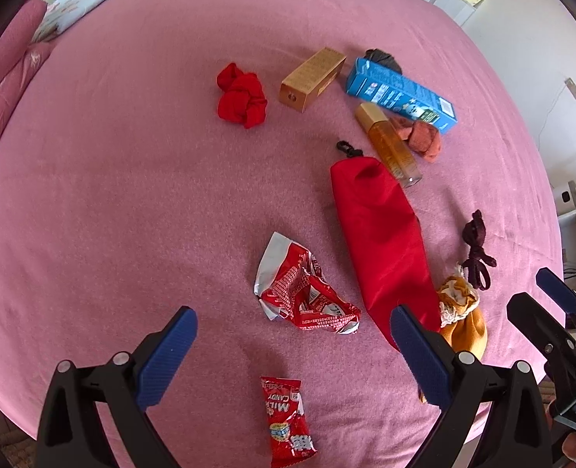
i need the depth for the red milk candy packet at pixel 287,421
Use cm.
15.9
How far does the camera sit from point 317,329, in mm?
208
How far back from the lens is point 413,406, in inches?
7.7
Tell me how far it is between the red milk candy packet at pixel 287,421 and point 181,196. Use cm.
23.2
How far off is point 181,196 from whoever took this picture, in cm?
22.3
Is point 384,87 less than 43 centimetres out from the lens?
Yes.
